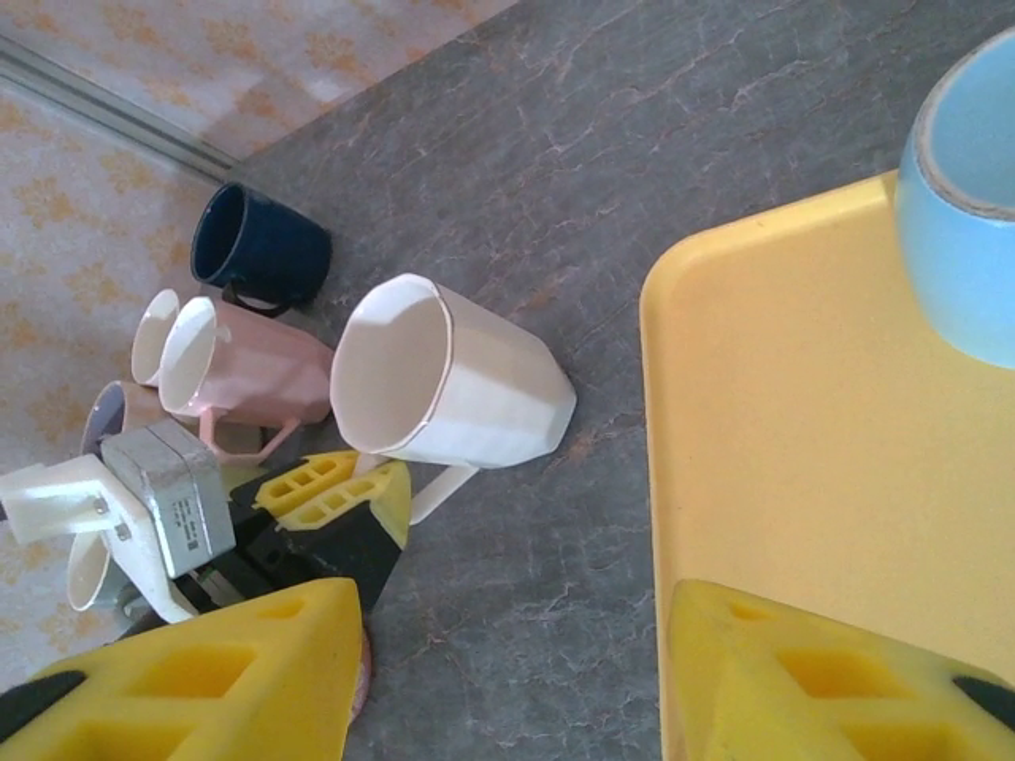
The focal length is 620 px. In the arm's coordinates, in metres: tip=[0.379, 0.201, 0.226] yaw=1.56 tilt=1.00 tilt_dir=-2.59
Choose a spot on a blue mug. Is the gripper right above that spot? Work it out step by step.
Blue mug: at (957, 173)
Spot straight below the gripper: (849, 599)
Gap right in the picture ~ 0.067 m
Gap up in the picture ~ 0.106 m
Picture right, in the arm's axes = (cos(yaw), sin(yaw)) = (cos(1.56), sin(1.56)) = (0.011, 1.000)
Picture up, in the arm's axes = (-sin(yaw), cos(yaw)) = (-1.000, 0.011)
Move = gap right * picture right + gap up * picture up = 0.067 * (0.011, 1.000) + 0.106 * (-1.000, 0.011) = (-0.105, 0.068) m
New position = tip + move = (0.379, 0.201) + (-0.105, 0.068) = (0.274, 0.269) m
Length of the move = sqrt((-0.105)**2 + 0.068**2) = 0.125 m
Lined up (within 0.02 m)? 0.125 >= 0.02, so no
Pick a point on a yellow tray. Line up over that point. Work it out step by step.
Yellow tray: at (833, 451)
Spot straight below the gripper: (849, 599)
Gap right in the picture ~ 0.003 m
Gap up in the picture ~ 0.059 m
Picture right, in the arm's axes = (cos(yaw), sin(yaw)) = (cos(1.56), sin(1.56)) = (0.011, 1.000)
Picture up, in the arm's axes = (-sin(yaw), cos(yaw)) = (-1.000, 0.011)
Move = gap right * picture right + gap up * picture up = 0.003 * (0.011, 1.000) + 0.059 * (-1.000, 0.011) = (-0.059, 0.004) m
New position = tip + move = (0.379, 0.201) + (-0.059, 0.004) = (0.320, 0.205) m
Length of the move = sqrt((-0.059)**2 + 0.004**2) = 0.059 m
Already lined up (within 0.02 m)? 0.059 >= 0.02, so no
